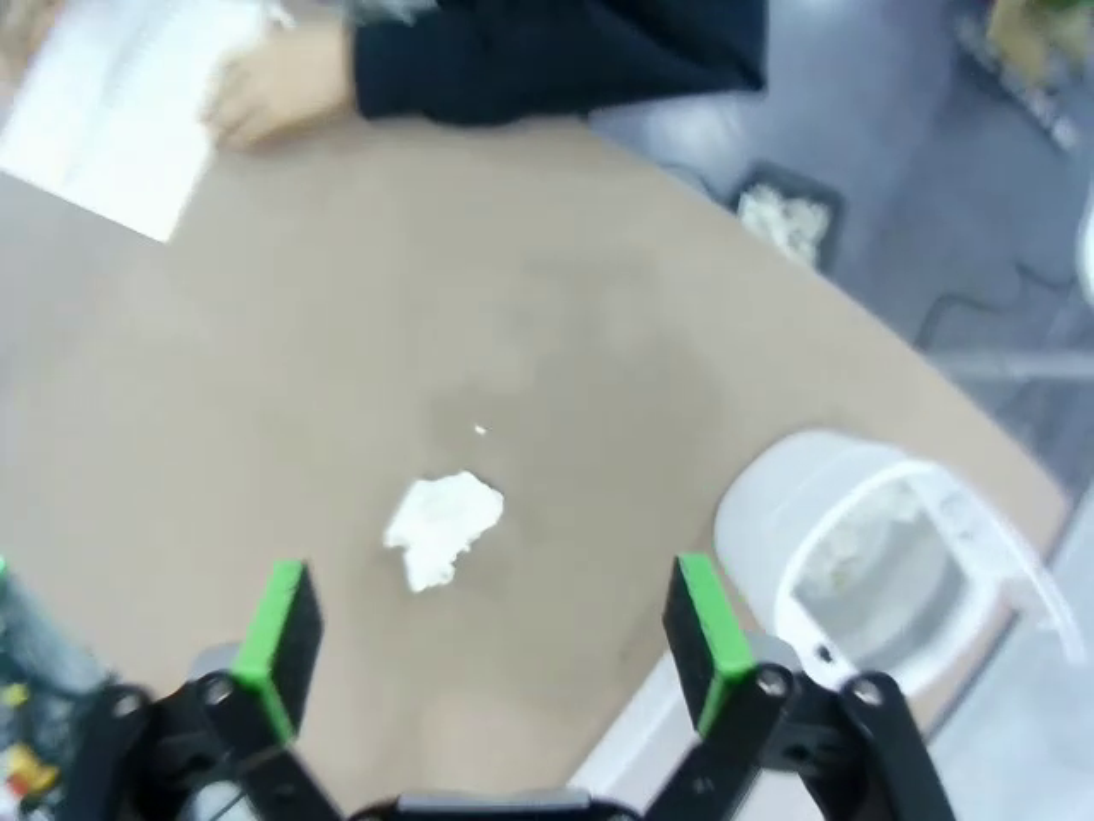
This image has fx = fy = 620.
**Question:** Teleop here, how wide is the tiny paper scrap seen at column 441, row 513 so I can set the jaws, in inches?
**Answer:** About 2.2 inches.

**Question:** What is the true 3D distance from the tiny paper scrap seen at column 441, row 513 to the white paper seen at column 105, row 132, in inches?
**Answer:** ~17.1 inches

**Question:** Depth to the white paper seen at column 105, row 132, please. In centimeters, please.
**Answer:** Looks like 38.9 centimeters.

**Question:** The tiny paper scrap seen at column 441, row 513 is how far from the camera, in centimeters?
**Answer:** The tiny paper scrap seen at column 441, row 513 sits about 42.1 centimeters away.

